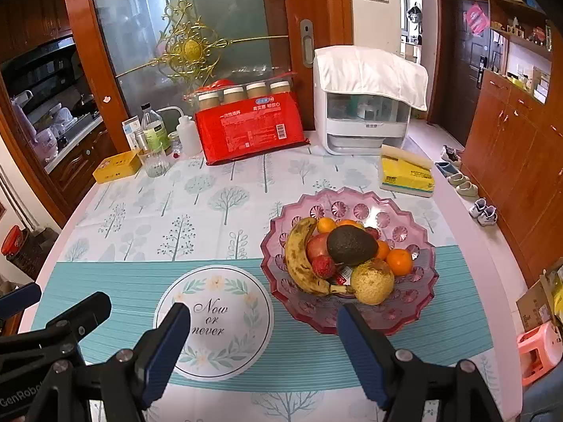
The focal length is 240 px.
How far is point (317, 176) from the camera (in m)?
0.565
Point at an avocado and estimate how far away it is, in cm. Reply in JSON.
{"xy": [352, 244], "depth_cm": 31.3}
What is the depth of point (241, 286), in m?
0.399
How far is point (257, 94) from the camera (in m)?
0.566
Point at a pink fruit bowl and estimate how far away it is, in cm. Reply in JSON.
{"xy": [413, 317], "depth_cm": 25.5}
